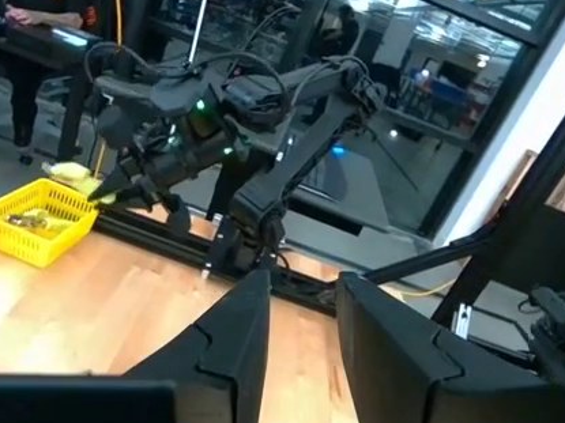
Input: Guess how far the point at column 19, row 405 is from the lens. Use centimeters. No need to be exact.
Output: Around 3 cm.
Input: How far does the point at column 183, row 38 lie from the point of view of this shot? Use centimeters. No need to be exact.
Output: Around 332 cm.
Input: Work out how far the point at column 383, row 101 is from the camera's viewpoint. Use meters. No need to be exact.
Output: Around 0.72 m.
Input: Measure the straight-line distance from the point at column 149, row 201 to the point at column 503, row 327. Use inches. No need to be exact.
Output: Around 120 in.
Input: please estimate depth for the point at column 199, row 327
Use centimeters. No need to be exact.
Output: Around 7 cm.
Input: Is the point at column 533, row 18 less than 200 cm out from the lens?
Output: No.
